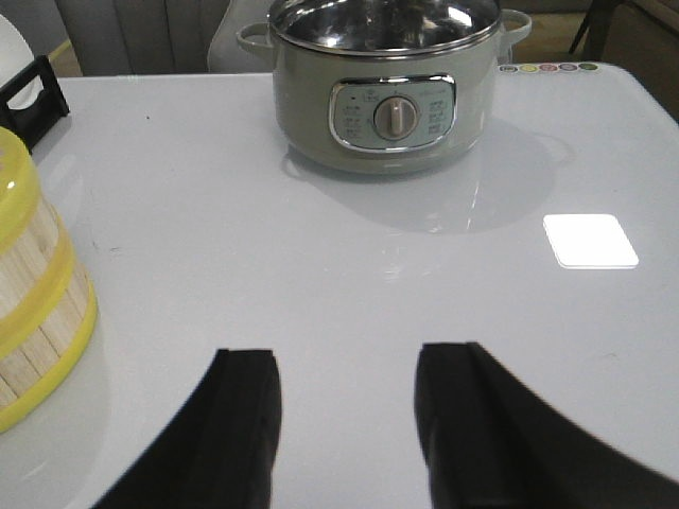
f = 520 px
In a photo editor, should I drag the dial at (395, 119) right or left to bring it horizontally closer to the woven yellow-rimmed lid?
Answer: Left
If this photo were mirrored left-to-right, would the woven yellow-rimmed lid then appear to the right of the dial?
Answer: Yes
